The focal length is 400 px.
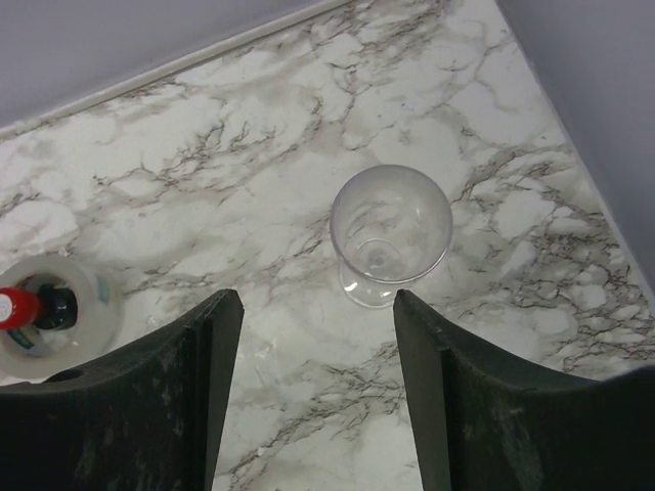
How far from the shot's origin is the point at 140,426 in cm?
7.2

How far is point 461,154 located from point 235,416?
32.9cm

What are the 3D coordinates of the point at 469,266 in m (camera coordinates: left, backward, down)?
(-0.129, -0.374, 0.017)

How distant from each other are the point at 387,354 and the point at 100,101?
404 mm

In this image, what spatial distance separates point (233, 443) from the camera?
364 mm

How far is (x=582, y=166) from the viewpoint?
0.384 m

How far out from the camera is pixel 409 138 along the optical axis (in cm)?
40.0

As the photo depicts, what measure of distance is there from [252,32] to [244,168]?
15.6cm

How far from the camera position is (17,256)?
1.350 ft

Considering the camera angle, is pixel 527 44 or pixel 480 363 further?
pixel 527 44

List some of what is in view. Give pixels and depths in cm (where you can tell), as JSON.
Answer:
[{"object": "clear wine glass", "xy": [391, 233]}, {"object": "tape roll", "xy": [47, 312], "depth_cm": 36.2}]

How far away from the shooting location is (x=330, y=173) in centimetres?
40.0

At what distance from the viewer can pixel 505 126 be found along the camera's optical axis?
0.394 metres

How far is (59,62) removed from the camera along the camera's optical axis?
0.393 meters

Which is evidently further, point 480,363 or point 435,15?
point 435,15

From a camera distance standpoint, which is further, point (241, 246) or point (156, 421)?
point (241, 246)

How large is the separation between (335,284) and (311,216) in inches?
2.79

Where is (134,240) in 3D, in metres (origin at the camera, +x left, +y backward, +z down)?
(0.199, -0.404, -0.008)
